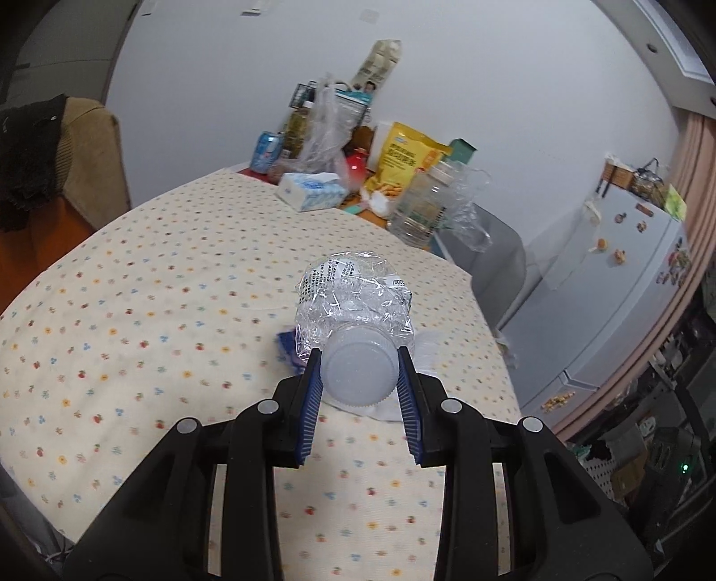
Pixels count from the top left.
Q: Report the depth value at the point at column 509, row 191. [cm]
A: 102.7 centimetres
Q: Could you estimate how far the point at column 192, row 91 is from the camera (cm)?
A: 82.2 centimetres
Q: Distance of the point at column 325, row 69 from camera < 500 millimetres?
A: nope
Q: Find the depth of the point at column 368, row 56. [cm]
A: 77.3 centimetres
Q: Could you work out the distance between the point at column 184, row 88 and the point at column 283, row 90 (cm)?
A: 50.9 centimetres
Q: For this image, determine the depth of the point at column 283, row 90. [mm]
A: 855 millimetres
